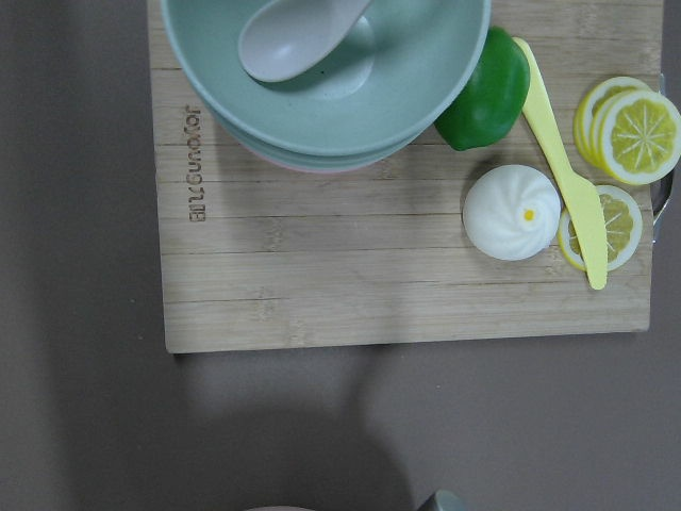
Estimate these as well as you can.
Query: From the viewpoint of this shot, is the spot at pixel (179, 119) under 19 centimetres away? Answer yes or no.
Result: No.
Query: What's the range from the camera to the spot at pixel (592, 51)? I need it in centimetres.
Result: 32.5 centimetres.
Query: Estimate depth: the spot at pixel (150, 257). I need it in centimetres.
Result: 32.4 centimetres.
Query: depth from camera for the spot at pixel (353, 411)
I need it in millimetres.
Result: 348 millimetres.
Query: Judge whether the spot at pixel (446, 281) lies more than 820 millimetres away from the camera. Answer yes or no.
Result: No.
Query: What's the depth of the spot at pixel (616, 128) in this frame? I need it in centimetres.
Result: 31.5 centimetres.
